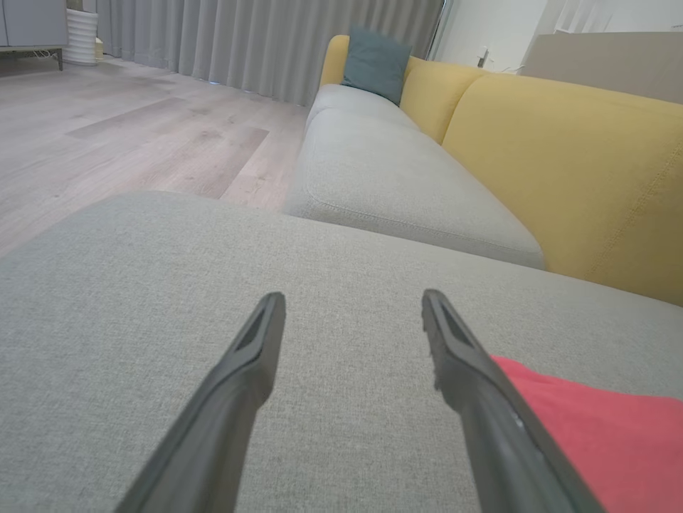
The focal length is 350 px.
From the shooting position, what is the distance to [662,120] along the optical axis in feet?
2.027

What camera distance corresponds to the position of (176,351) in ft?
0.788

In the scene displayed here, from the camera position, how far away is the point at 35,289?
26.8cm

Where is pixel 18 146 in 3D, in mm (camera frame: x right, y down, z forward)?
(-1197, -408, 1281)

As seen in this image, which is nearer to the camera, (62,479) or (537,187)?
(62,479)

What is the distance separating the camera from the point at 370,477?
7.82 inches

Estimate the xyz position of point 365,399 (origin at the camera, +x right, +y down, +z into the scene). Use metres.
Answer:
(0.017, 0.100, 0.240)

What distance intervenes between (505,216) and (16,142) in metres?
1.719

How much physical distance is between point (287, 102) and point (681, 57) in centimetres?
310.9

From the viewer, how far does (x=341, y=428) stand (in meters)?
0.219

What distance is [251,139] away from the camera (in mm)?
2085

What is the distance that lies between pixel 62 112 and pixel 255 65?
2.091 m

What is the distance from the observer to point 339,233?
1.572 feet

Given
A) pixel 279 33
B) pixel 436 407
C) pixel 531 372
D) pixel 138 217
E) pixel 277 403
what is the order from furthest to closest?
pixel 279 33 → pixel 138 217 → pixel 531 372 → pixel 436 407 → pixel 277 403

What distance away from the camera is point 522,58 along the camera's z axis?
170.0 cm

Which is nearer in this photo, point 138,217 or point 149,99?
point 138,217

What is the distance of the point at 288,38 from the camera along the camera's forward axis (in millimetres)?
3289

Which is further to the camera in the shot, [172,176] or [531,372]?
[172,176]

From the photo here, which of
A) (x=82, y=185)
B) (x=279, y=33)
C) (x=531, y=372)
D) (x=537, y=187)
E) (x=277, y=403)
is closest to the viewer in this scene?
(x=277, y=403)

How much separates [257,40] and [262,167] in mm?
2242

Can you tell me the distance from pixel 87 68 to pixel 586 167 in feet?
11.024

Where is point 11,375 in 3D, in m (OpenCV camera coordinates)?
(-0.199, 0.071, 0.203)

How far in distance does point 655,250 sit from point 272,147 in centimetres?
186.0
